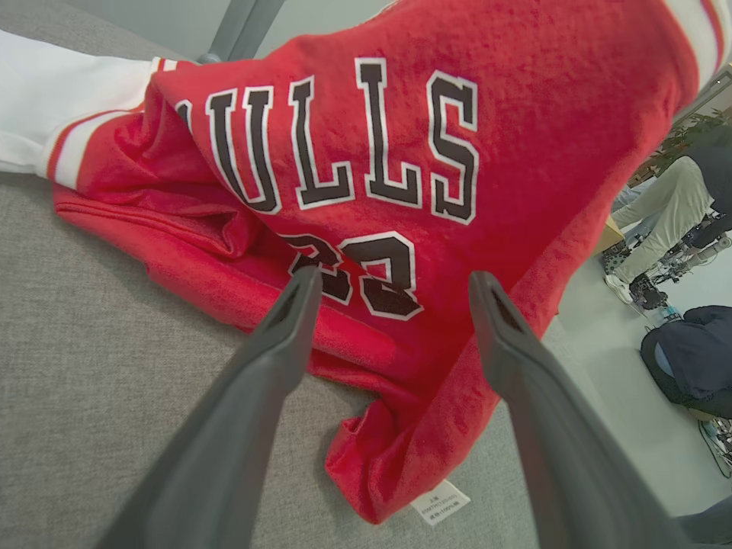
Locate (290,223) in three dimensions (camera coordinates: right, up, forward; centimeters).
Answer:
(-3.4, 2.3, 16.8)

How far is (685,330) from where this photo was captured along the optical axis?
1.852 metres

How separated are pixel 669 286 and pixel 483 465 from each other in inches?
125.33

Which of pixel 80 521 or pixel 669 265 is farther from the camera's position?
pixel 669 265

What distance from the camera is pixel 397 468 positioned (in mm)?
179

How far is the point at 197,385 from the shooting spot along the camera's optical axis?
0.175m

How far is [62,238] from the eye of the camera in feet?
0.550

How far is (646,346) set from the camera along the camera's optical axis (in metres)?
1.995

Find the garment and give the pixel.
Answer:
(368, 152)

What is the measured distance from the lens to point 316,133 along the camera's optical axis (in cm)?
15.1

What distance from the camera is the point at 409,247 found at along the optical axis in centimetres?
17.2

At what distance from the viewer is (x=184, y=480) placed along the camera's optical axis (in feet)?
0.192

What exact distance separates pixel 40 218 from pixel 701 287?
3.438 metres

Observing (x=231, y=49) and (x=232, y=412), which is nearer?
(x=232, y=412)

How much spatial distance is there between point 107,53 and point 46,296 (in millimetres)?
193

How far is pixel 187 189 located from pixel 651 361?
8.045ft

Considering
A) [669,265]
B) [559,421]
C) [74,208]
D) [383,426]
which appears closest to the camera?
[559,421]

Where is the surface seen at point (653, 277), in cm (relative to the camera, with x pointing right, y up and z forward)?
(207.8, -2.8, 256.1)
